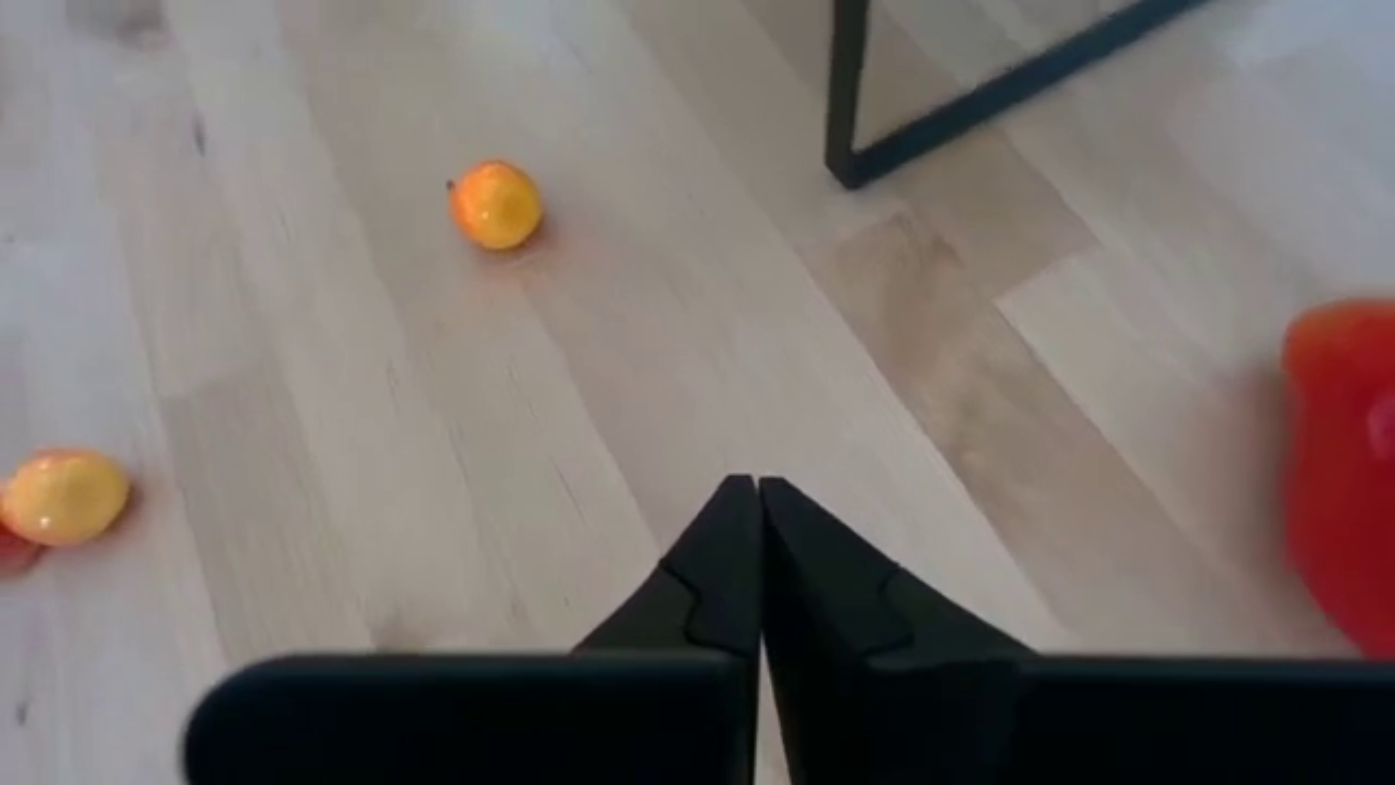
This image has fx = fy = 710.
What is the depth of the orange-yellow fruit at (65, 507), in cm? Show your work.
Real size ≈ 3.1 cm
Opposite edges: (65, 450), (65, 544)
Apparent size = 544 − 450 = 94 px
Distance = focal length × real size / apparent size = 710 × 3.1 / 94 = 23.4 cm
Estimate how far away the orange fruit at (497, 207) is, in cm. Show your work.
Real size ≈ 3.1 cm
Opposite edges: (472, 168), (520, 243)
Apparent size = √((520 − 472)² + (243 − 168)²) = 89 px
Distance = focal length × real size / apparent size = 710 × 3.1 / 89 = 24.7 cm
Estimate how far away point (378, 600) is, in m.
0.23
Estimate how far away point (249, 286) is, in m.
0.28
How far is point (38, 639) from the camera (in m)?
0.23
